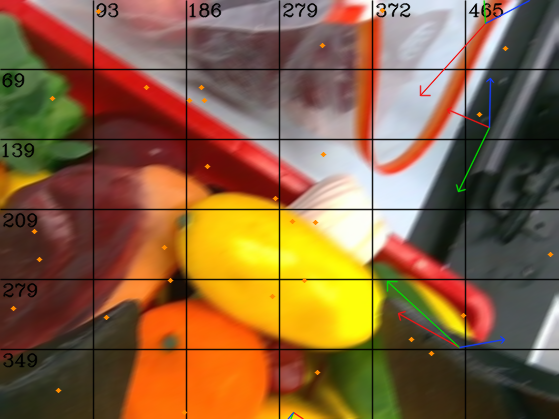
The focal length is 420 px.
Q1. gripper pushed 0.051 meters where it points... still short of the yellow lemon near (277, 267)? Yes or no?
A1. no

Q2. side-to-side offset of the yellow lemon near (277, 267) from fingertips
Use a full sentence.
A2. Centering the tool tip on the yellow lemon near (277, 267) calls for a sideways translation of 0.007 meters right.

